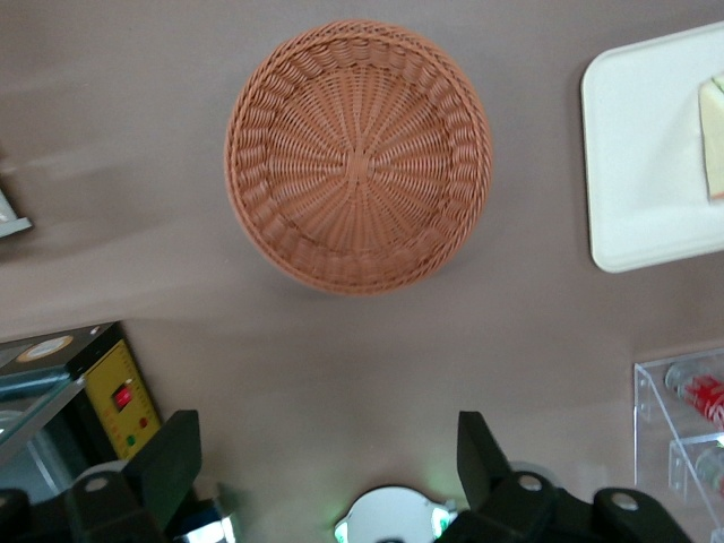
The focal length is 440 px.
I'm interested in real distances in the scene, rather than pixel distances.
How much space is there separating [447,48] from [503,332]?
1.210 ft

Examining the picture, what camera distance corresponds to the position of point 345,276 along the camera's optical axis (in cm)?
53.9

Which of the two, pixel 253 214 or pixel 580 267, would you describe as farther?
pixel 580 267

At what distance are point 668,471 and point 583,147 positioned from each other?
536mm

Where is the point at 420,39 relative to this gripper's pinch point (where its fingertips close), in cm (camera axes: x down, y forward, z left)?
(-28.9, 27.0, -6.7)

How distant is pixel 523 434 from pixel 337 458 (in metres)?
0.288

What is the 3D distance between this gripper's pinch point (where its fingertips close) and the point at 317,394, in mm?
498

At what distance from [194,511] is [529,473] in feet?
2.385

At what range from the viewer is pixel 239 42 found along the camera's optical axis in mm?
488

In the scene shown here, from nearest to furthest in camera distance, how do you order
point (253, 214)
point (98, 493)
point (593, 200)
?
point (98, 493) → point (253, 214) → point (593, 200)

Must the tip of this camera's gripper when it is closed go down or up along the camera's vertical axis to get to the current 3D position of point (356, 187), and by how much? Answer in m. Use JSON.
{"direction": "up", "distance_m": 0.162}

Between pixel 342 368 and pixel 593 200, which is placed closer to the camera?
pixel 593 200

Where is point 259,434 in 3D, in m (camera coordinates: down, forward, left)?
(0.240, 0.667, 0.161)

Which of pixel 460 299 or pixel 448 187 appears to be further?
pixel 460 299

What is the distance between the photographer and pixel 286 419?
2.158 feet

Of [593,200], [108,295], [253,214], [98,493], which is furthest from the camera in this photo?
[108,295]

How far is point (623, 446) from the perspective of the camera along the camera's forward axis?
0.677 meters

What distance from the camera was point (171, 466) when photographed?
126 mm

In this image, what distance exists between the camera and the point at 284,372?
0.631 metres

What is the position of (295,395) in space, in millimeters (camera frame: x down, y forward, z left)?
(173, 644, 102)

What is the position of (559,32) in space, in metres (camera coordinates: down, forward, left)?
(-0.274, 0.486, -0.217)

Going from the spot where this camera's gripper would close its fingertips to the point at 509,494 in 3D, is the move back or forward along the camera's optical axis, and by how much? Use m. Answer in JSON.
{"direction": "back", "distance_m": 0.064}

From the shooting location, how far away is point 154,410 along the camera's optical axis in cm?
64.5

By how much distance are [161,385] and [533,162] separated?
0.593 m

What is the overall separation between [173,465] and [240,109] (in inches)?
16.10

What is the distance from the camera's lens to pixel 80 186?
54.1cm

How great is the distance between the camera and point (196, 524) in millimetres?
656
